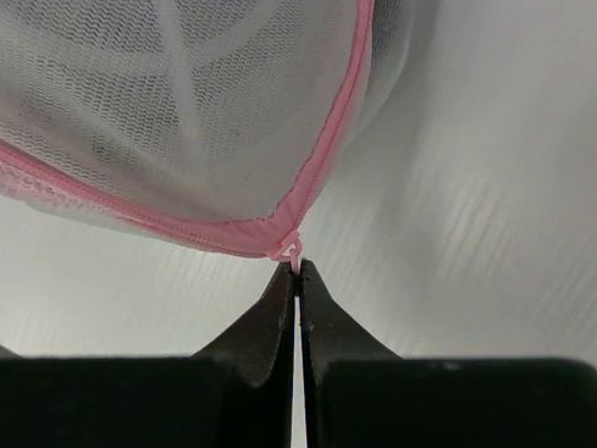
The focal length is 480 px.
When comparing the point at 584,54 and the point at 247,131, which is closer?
the point at 247,131

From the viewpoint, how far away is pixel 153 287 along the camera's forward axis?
0.751 feet

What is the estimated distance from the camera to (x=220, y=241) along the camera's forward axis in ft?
0.39

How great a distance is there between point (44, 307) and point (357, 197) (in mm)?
172

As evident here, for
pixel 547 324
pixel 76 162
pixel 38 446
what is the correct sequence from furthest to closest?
pixel 547 324, pixel 76 162, pixel 38 446

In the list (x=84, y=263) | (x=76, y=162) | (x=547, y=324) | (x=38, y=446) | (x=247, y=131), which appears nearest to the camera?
(x=38, y=446)

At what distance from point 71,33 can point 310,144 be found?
6.2 centimetres

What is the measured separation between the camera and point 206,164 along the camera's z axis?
112 mm

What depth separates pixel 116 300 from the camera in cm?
23.5

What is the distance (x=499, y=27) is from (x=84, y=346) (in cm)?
23.9

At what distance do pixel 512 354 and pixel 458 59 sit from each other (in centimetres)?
12.0

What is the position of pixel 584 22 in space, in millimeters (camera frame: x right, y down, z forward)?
(102, -72, 165)

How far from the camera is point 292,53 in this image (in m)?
0.12

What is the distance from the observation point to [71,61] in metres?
0.09

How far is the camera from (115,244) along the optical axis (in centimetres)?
22.9

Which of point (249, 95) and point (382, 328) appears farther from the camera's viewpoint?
point (382, 328)

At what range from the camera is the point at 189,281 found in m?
0.22

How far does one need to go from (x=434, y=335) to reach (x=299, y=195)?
0.348ft

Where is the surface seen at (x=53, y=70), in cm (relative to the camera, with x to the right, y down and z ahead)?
(-4.7, -2.9, 9.0)

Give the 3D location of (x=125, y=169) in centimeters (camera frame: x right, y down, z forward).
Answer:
(-3.7, -1.2, 10.1)

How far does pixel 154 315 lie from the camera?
232 mm

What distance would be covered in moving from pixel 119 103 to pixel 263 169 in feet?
0.12

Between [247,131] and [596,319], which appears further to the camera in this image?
[596,319]
